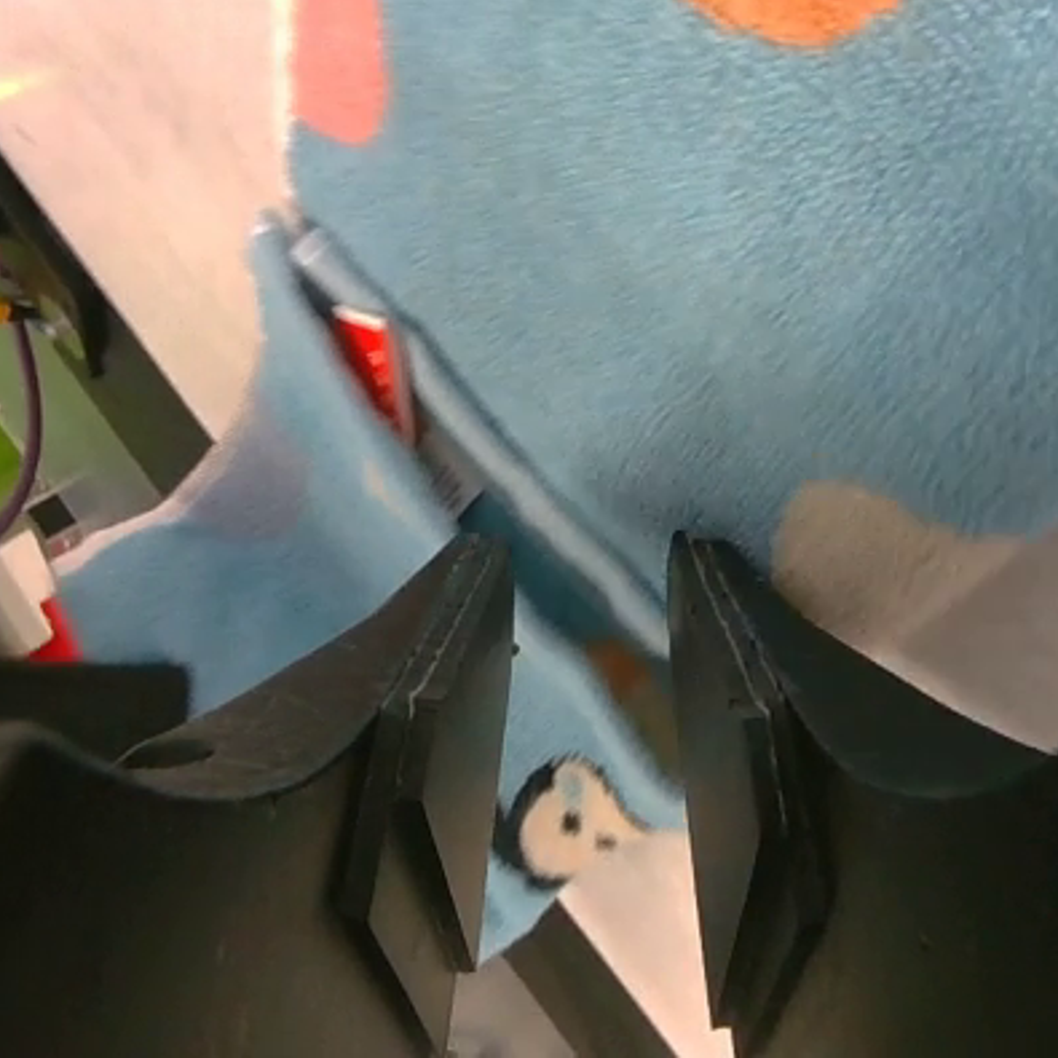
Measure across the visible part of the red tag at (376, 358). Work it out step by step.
True span ≈ 2.4 cm
Edges: (352, 309), (414, 433)
Span in the image = √((414 − 352)² + (433 − 309)²) = 139 px
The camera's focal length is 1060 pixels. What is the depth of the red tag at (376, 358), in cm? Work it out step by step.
Depth = focal length × true span / span in the image = 1060 × 2.4 / 139 = 18.3 cm
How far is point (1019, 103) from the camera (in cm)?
8.6
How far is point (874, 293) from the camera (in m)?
0.105
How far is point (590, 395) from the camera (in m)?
0.149
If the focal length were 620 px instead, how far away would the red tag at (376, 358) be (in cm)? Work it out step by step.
Depth = focal length × true span / span in the image = 620 × 2.4 / 139 = 10.7 cm
